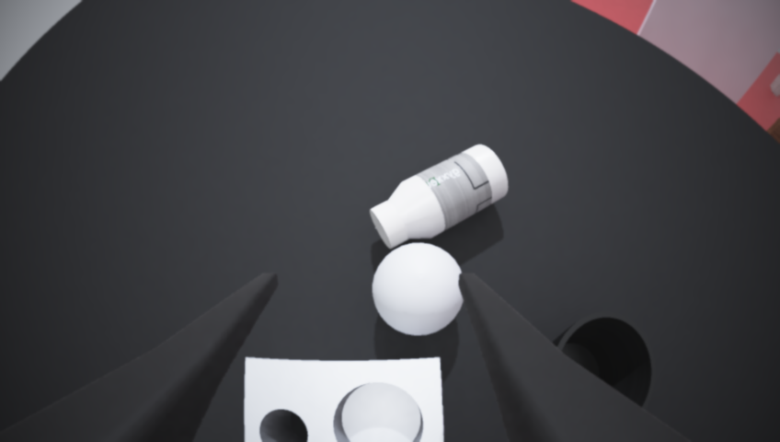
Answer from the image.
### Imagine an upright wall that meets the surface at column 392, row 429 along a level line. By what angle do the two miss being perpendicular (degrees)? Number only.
0

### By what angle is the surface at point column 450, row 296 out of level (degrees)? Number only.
43

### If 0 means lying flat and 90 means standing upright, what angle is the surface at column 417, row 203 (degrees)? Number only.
27

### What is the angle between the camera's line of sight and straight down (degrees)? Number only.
26

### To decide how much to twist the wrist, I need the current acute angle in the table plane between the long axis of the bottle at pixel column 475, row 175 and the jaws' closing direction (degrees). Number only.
29

